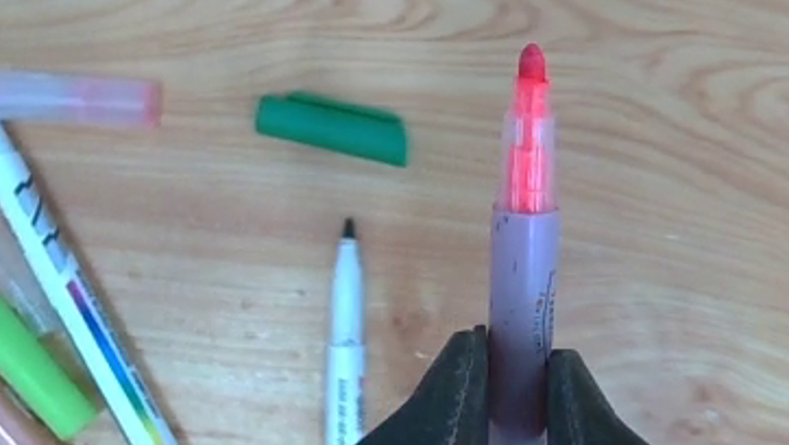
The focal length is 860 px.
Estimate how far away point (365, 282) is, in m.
0.243
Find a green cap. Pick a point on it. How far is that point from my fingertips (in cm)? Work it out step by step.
Where the fingertips would meet: at (519, 358), depth: about 14.9 cm
Green cap: at (308, 118), depth: about 23.0 cm
Ahead = object depth - fingertip depth = 23.0 - 14.9 = 8.1 cm
Right of the fingertips: about -5.7 cm
Down from the fingertips: about -5.4 cm
Total distance = sqrt(ahead^2 + right^2 + down^2) = sqrt(8.1^2 + (-5.7)^2 + (-5.4)^2) = 11.3 cm
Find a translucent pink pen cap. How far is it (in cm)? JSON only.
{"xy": [18, 97], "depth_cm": 21.2}
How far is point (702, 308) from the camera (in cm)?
26.3
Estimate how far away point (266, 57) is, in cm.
23.6
